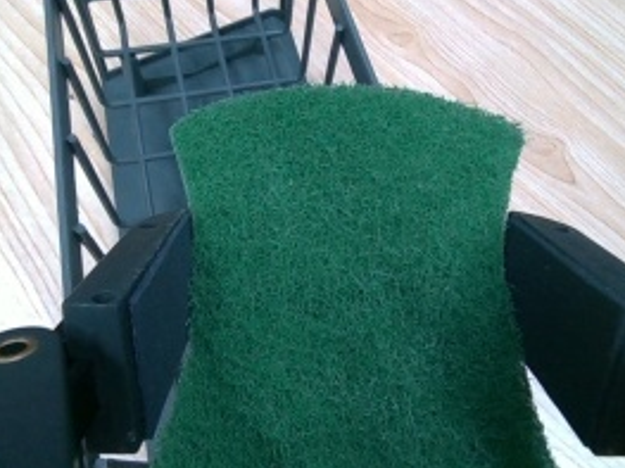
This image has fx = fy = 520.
**Using depth, how far is the sponge located at 343,160 from point 10,74? Answer in millimeters. No need to be exact.**
239

**How far is the sponge located at 343,160 from me, looking through this camera? Answer in millimeters. No need to be exact.**
97

**How far back from the lens is the basket located at 160,62? Answer in millimeters. No need to be exact.**
242

**Estimate depth: point 547,426. Answer in millimeters. No need to be exact.**
217

